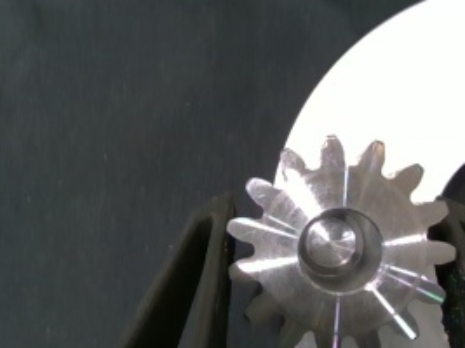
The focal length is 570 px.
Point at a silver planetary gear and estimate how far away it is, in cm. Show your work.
Position in the image: (343, 260)
Edge pixels: (331, 136), (348, 334)
Size in the image = √((348 − 331)² + (334 − 136)²) = 199 px
Physical size ≈ 3.7 cm
Distance = focal length × physical size ÷ size in the image = 570 × 3.7 ÷ 199 = 10.6 cm
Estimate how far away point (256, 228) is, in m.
0.10
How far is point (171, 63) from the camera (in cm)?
15.7
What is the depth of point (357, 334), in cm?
10.4
